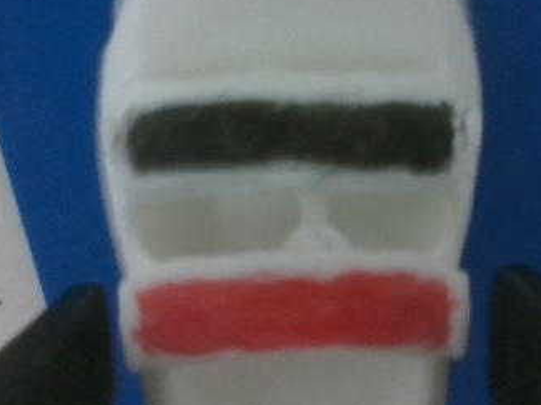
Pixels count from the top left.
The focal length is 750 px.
[request] Specify the displacement of the fingertips to the shoe near (285, 42), resolved along the gripper's left-right, up-down and forward-back axes. No need to be exact.
[reply] Left 0 cm, up 5 cm, back 0 cm
